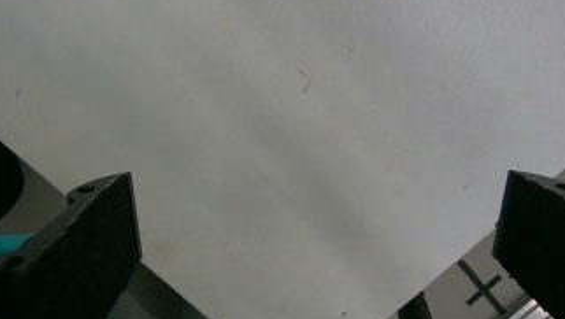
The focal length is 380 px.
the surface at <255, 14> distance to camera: 0.149 m
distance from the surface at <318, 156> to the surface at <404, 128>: 0.039 m
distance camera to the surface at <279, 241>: 0.164 m
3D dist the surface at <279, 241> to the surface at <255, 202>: 0.020 m
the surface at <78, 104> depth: 0.146 m
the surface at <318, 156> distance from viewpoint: 0.161 m
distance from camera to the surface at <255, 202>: 0.160 m
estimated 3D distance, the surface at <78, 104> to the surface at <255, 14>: 0.077 m
